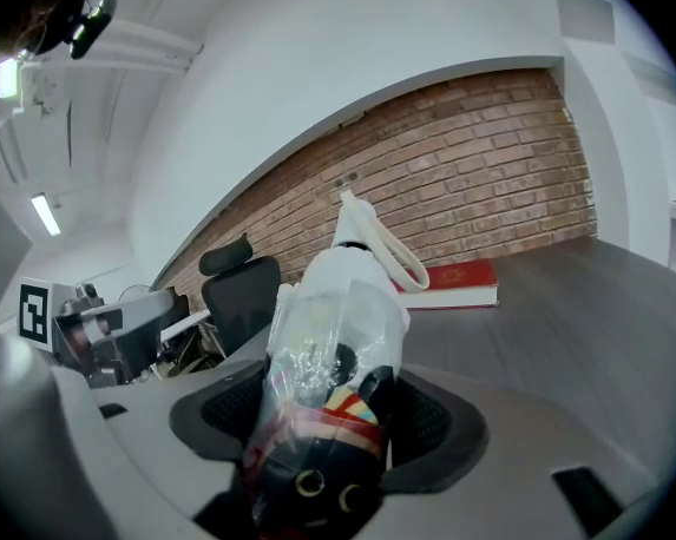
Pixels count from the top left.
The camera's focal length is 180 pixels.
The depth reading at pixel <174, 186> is 112 cm.
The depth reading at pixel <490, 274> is 34 cm.
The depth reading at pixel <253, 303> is 88 cm.
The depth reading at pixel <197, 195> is 101 cm.
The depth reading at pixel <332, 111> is 55 cm.
